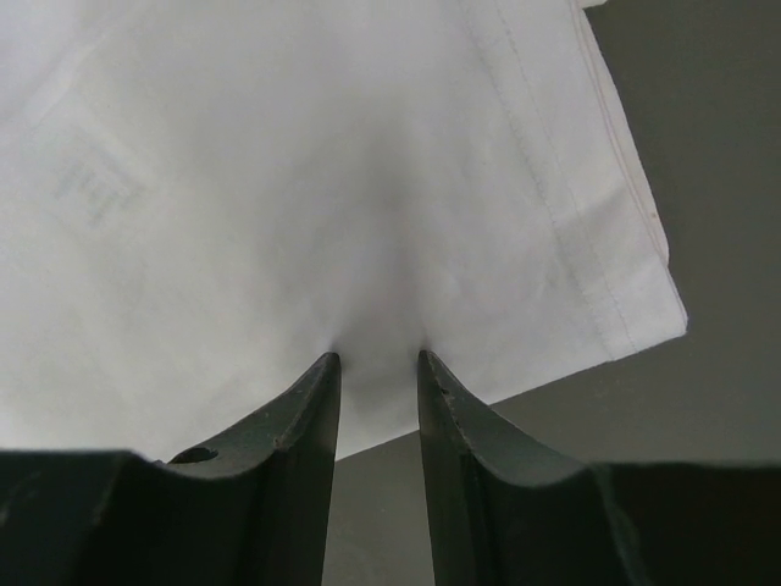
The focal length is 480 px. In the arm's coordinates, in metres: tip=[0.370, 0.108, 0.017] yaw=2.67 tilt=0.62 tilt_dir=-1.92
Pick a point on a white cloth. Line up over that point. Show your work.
White cloth: pixel (250, 188)
Where the gripper would land: (378, 360)
Error right in the picture ≈ -0.037 m
Error up in the picture ≈ 0.052 m
Picture right, in the arm's axes = (cos(yaw), sin(yaw)) = (cos(2.67), sin(2.67)) = (-0.891, 0.454)
Picture up, in the arm's axes = (-sin(yaw), cos(yaw)) = (-0.454, -0.891)
Move = error right * picture right + error up * picture up = -0.037 * (-0.891, 0.454) + 0.052 * (-0.454, -0.891) = (0.009, -0.063) m
New position = tip + move = (0.370, 0.108) + (0.009, -0.063) = (0.379, 0.045) m
Length of the move = sqrt(0.009^2 + (-0.063)^2) = 0.064 m
Lined up already (within 0.02 m)? 0.064 >= 0.02, so no
